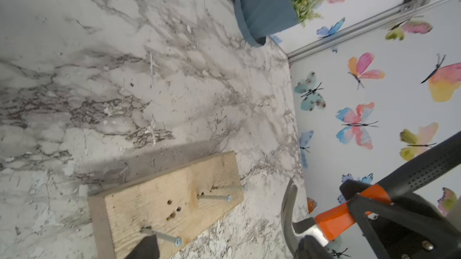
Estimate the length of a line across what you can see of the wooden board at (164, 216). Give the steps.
True size ≈ 20.2 cm
Edge pixels: (95, 239), (242, 191)
Apparent size = √((242 − 95)² + (239 − 191)²) = 155 px
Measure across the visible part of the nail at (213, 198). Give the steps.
True size ≈ 4.3 cm
Edge pixels: (197, 198), (231, 198)
Apparent size = 231 − 197 = 34 px
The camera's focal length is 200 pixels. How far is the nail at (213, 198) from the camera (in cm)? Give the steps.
Distance = focal length × true size ÷ apparent size = 200 × 4.3 ÷ 34 = 25.3 cm
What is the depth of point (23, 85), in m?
0.169
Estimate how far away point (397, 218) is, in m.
0.167
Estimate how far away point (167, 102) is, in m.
0.286
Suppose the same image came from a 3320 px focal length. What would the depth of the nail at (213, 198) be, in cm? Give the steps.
Distance = focal length × true size ÷ apparent size = 3320 × 4.3 ÷ 34 = 419.9 cm
